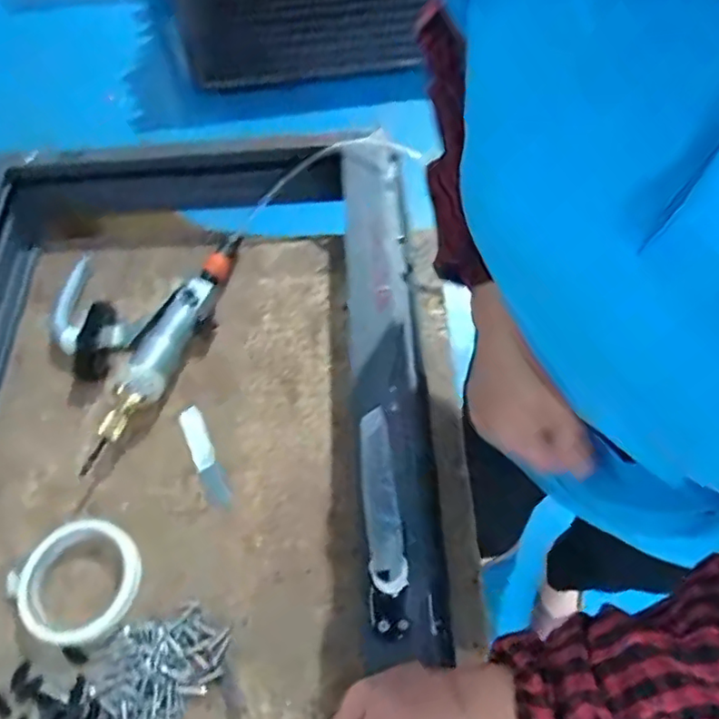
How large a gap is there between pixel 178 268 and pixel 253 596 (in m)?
0.393

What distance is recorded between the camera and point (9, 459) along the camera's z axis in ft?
1.839

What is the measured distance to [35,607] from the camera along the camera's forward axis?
1.558 feet

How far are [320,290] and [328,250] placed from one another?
54 millimetres

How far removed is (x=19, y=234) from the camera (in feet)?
2.225

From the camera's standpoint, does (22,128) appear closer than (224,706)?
No

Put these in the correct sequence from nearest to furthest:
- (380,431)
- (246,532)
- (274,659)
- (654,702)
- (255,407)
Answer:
1. (654,702)
2. (380,431)
3. (274,659)
4. (246,532)
5. (255,407)

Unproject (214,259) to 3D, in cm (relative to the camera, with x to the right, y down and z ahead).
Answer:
(-15.5, -10.8, 63.1)

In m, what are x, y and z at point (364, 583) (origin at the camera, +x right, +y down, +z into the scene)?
(0.004, 0.188, 0.495)

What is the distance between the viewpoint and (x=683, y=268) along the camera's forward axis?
230 mm

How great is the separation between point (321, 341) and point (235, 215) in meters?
0.202

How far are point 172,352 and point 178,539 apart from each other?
6.97 inches

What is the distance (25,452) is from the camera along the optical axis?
0.571m

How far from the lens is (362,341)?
522 mm

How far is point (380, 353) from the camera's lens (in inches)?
20.74

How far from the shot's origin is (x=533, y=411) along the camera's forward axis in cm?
39.7

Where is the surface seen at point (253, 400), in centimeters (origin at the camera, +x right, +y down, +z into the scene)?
(-10.4, 4.1, 58.0)

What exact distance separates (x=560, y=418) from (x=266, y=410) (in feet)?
0.948

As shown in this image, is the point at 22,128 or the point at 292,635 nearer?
the point at 292,635

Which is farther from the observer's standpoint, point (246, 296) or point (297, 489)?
point (246, 296)

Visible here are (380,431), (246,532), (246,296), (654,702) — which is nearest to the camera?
(654,702)

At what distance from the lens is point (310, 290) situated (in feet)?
2.106

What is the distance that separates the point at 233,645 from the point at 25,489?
0.808ft
